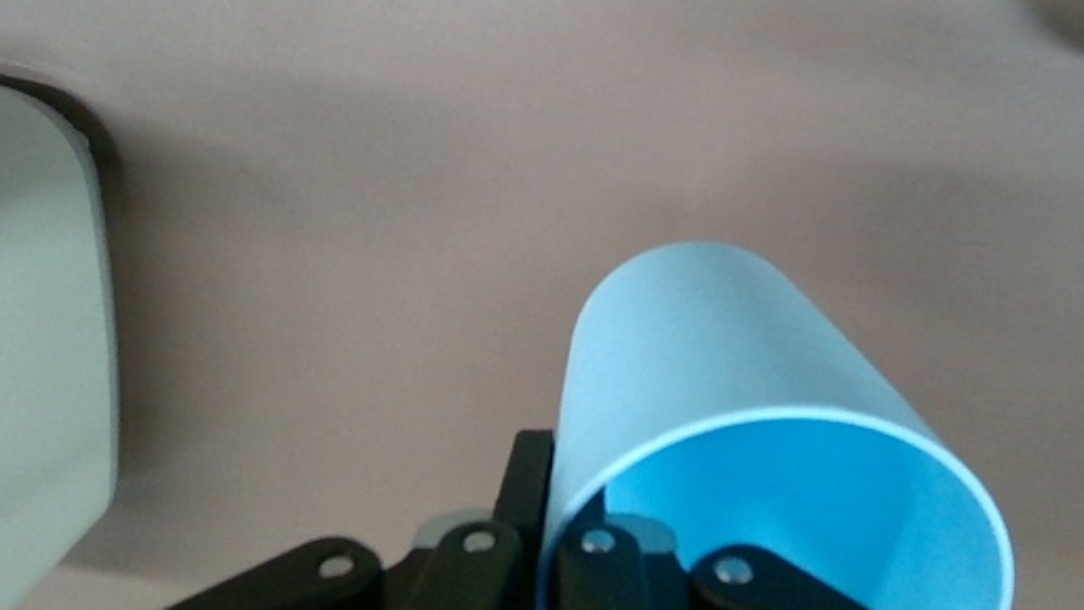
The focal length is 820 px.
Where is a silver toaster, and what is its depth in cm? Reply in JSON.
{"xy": [3, 361], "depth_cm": 33.2}
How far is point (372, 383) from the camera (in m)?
0.426
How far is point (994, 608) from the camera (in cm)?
13.0
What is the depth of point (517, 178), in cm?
38.6
